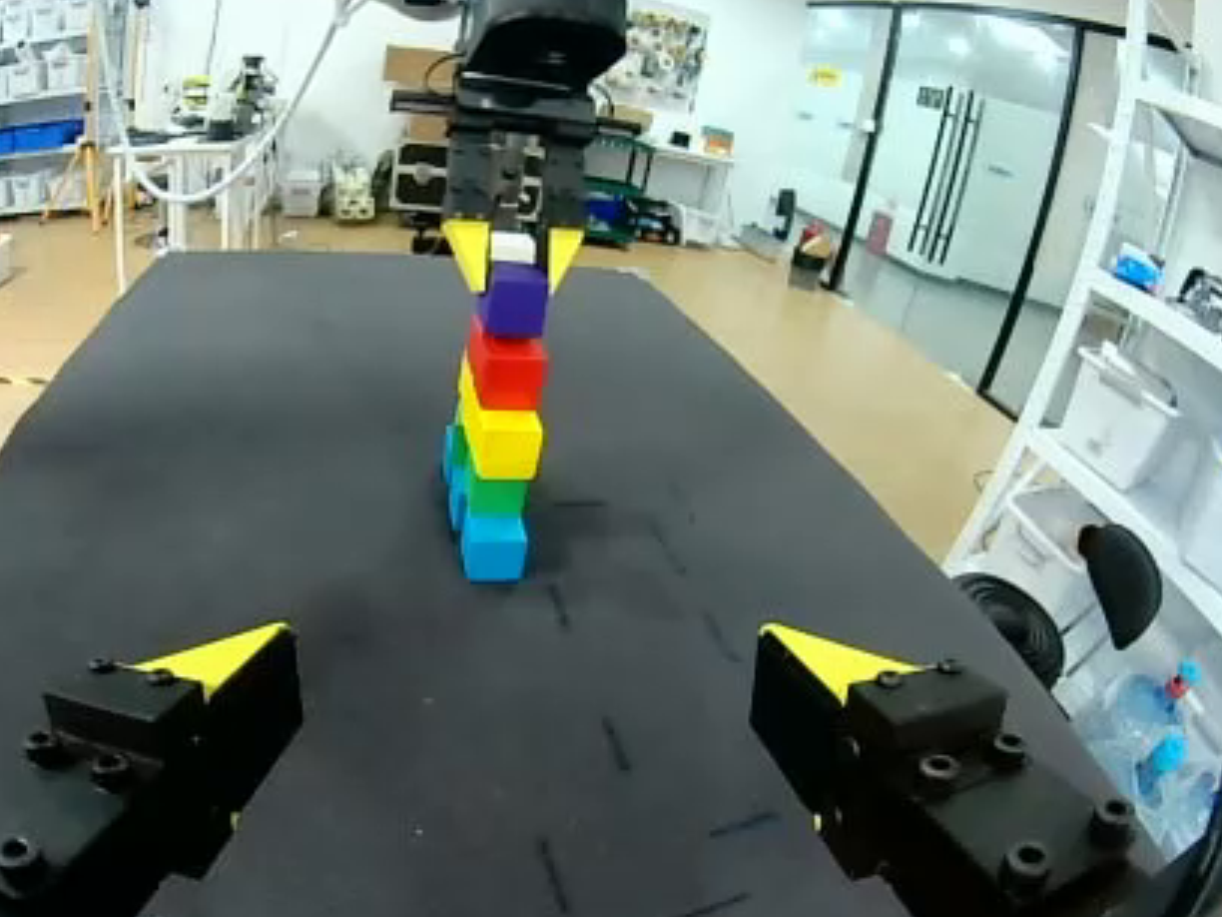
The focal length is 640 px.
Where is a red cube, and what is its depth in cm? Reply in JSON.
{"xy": [507, 367], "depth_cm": 31.0}
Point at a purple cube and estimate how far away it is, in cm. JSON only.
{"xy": [513, 301], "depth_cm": 31.0}
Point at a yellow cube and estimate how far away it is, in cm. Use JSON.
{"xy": [507, 436], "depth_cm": 31.1}
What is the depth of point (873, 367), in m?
3.011
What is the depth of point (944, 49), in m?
3.026
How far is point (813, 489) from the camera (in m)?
0.472
